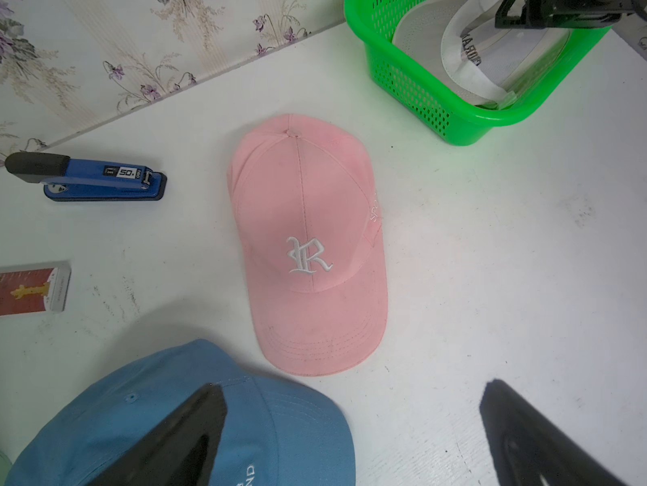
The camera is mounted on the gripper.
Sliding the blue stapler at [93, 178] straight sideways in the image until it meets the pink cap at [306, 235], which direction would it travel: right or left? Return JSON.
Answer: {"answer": "right"}
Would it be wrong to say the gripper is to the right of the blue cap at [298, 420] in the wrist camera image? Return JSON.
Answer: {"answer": "no"}
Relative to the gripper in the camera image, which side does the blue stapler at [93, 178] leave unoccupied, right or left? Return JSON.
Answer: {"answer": "right"}
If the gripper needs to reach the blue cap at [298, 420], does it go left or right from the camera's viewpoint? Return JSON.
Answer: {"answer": "left"}
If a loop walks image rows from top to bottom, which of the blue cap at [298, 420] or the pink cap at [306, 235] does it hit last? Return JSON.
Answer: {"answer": "the blue cap"}
